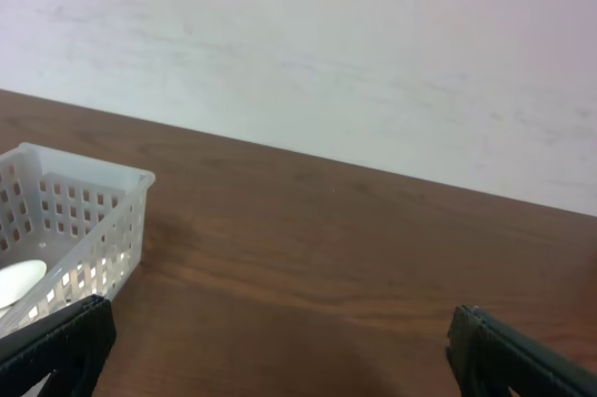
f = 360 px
<question>The spoon at [1, 288], relative to the gripper: left side or right side?</question>
<answer>Left.</answer>
<question>How long is a straight line from the fingertips to the white basket at [46, 205]? (in mm)</question>
<answer>322 mm.</answer>
<question>If the gripper moves 100 mm in the direction it points, is it still short of the spoon at [1, 288], or not? (yes/no)</question>
<answer>Yes.</answer>
